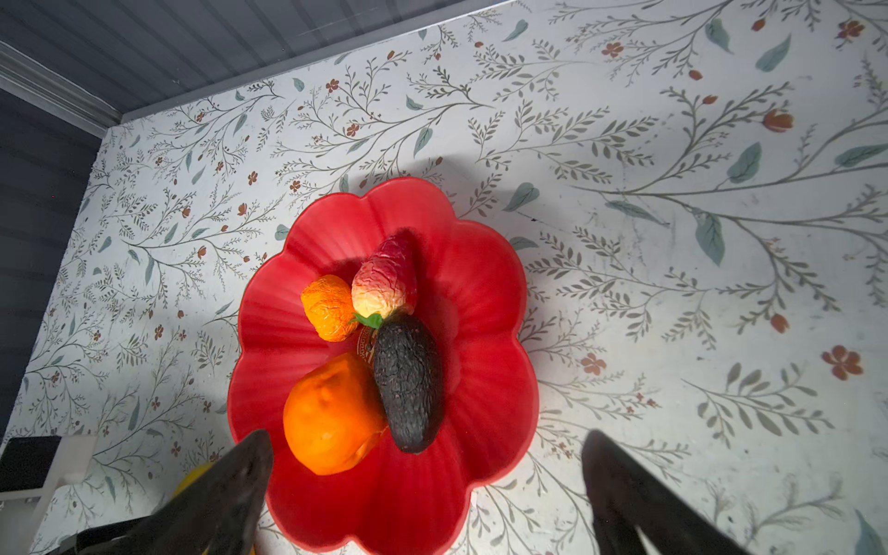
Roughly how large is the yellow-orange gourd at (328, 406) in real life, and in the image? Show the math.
Actual span: about 6.7 cm
Edge pixels: (309, 373), (360, 460)
Span in pixels = sqrt((360 - 309)^2 + (460 - 373)^2) = 101 px
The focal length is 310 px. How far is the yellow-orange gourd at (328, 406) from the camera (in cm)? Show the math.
Depth = focal length * actual span / span in pixels = 310 * 6.7 / 101 = 20.6 cm
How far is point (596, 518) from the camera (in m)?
0.09
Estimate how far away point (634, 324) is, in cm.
21.6
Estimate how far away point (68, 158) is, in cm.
55.5
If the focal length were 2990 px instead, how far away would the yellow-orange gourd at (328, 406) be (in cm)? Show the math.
Depth = focal length * actual span / span in pixels = 2990 * 6.7 / 101 = 198.3 cm
